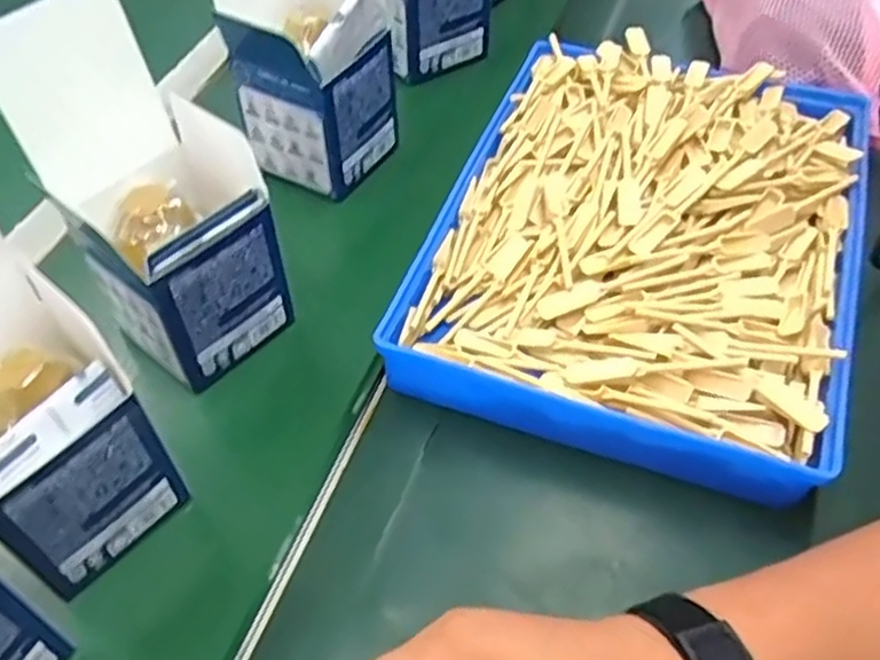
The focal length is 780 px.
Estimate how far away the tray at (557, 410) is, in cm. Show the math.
Endpoints: (377, 322), (843, 464)
Actual size ≈ 29.6 cm
Size in pixels = √((843 - 377)² + (464 - 322)²) = 487 px
Distance = focal length · actual size / size in pixels = 780 · 29.6 / 487 = 47.4 cm
